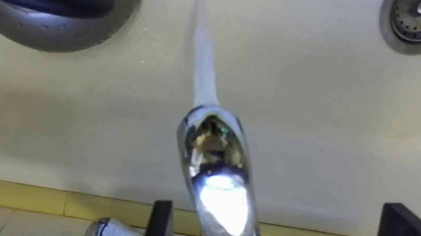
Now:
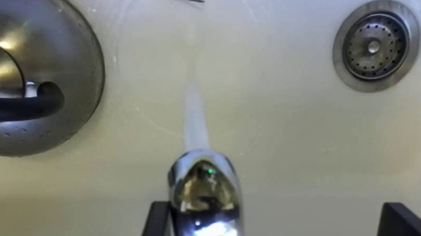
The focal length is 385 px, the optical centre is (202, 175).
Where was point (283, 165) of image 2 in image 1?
[302, 110]
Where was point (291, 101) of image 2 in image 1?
[326, 47]
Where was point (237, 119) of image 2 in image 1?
[269, 55]
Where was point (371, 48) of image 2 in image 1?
[419, 8]
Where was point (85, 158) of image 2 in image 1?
[107, 65]
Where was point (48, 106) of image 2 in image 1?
[102, 8]
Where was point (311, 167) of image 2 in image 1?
[327, 118]
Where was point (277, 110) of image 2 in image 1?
[311, 54]
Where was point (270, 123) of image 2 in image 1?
[300, 65]
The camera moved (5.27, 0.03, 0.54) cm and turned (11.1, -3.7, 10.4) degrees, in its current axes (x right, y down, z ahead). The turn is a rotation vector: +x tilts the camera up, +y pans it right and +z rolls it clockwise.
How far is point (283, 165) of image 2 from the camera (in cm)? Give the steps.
Same point in image 1: (302, 110)
Lens distortion: small
Corrected for the turn = (302, 110) rotated by (-11.1, 3.7, -10.4) degrees = (320, 165)
Parallax in x = 320 − 283 = 37 px
Pixels from centre = 320 − 202 = 118 px
Depth = (focal length × move right − pixels from centre × move ahead) / parallax = (385 × 5.27 − 118 × 0.54) / 37 = (2028.95 − 63.72) / 37 = 1965.23 / 37 = 53.1 cm
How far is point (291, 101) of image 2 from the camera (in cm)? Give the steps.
Same point in image 1: (326, 47)
Lens distortion: small
Corrected for the turn = (326, 47) rotated by (-11.1, 3.7, -10.4) degrees = (329, 102)
Parallax in x = 329 − 291 = 38 px
Pixels from centre = 329 − 202 = 127 px
Depth = (focal length × move right − pixels from centre × move ahead) / parallax = (385 × 5.27 − 127 × 0.54) / 38 = (2028.95 − 68.58) / 38 = 1960.37 / 38 = 51.6 cm
